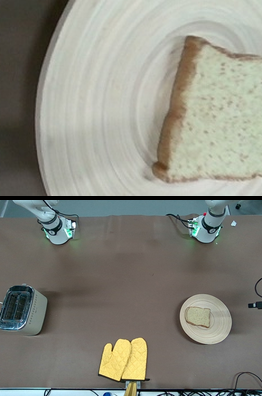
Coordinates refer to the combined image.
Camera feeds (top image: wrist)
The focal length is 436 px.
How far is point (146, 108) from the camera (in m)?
0.346
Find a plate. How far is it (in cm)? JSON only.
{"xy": [104, 98], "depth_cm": 31.2}
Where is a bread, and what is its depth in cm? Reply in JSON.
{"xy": [234, 111], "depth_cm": 37.1}
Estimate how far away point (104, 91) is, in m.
0.310
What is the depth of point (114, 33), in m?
0.295
